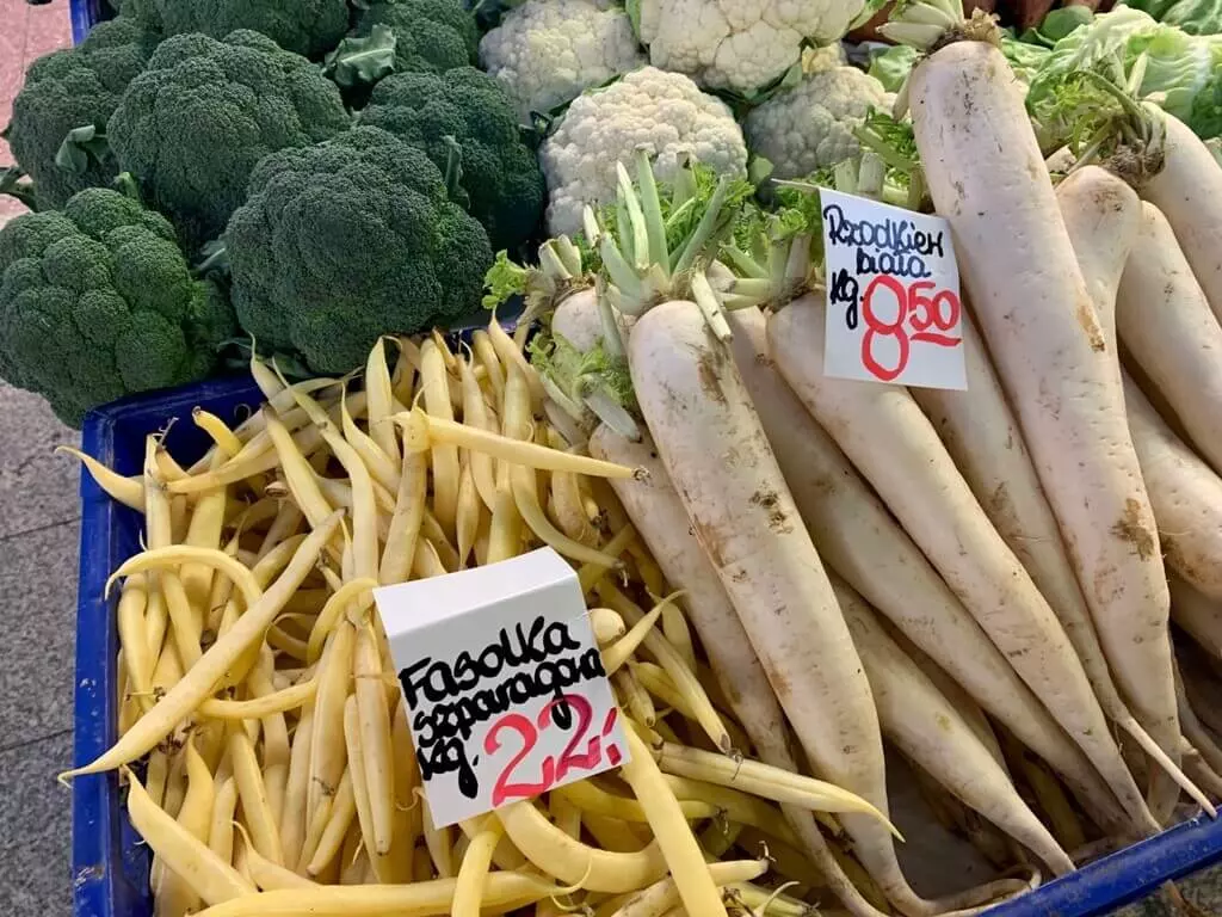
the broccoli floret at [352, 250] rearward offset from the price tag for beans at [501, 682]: 19cm
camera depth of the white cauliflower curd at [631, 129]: 92cm
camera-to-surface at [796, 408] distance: 70cm
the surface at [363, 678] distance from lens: 65cm
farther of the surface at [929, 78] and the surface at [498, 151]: The surface at [498, 151]
